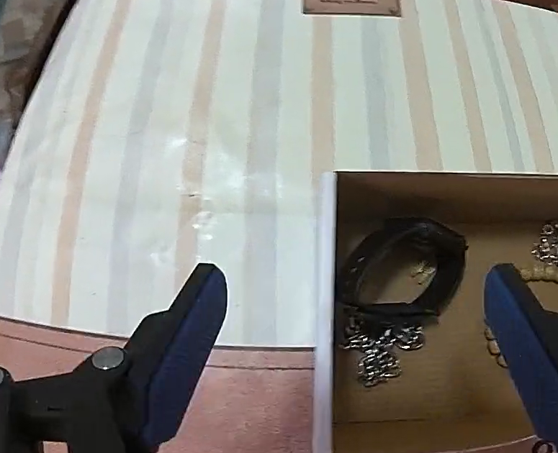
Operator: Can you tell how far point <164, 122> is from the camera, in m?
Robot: 0.276
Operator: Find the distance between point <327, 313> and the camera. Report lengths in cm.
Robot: 16.9
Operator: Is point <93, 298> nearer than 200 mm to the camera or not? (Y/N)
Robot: N
